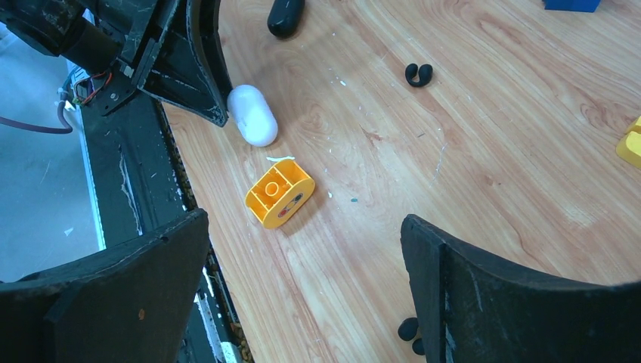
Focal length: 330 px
Q: From the camera's perspective, should a hand pushing the dark earbud at pixel [413, 69] sideways away from the gripper start on its left or right side?
A: Left
Q: Looking at the front of a transparency of this image, is the glossy black oval pod at pixel [286, 14] on the left or right of the dark earbud at pixel [413, 69]?
A: Left
